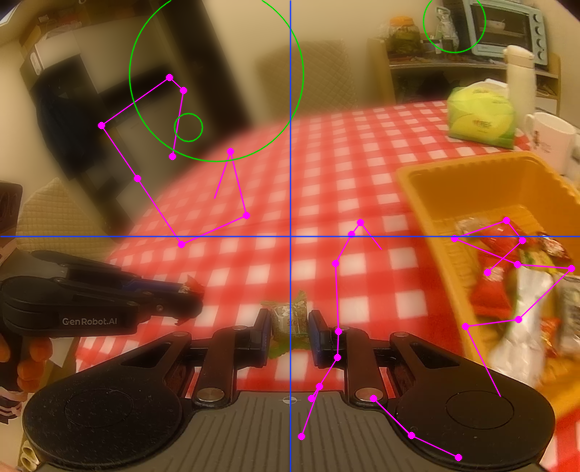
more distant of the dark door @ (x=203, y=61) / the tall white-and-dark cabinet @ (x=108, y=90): dark door
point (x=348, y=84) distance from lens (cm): 104.3
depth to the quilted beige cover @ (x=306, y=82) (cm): 106.6
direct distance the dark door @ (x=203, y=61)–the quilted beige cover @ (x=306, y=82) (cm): 229.0
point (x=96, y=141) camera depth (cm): 176.0
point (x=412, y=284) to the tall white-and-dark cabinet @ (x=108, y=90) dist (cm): 269.1
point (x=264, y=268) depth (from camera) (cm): 32.4
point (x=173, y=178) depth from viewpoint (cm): 251.4
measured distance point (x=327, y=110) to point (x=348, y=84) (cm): 16.2
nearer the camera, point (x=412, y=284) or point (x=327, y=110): point (x=412, y=284)
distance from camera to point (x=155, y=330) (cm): 30.6
